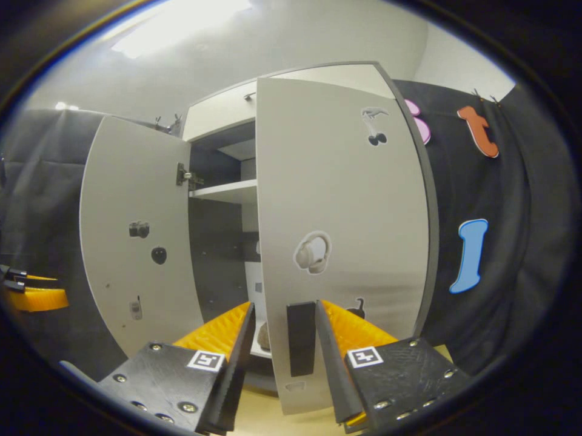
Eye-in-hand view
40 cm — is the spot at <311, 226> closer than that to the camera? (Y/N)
Y
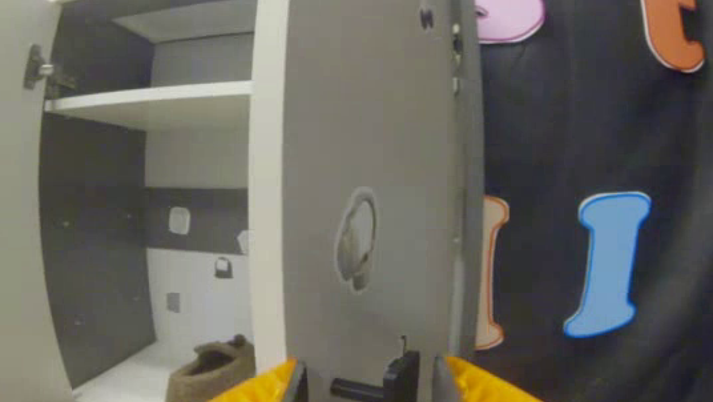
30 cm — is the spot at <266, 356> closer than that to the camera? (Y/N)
Y
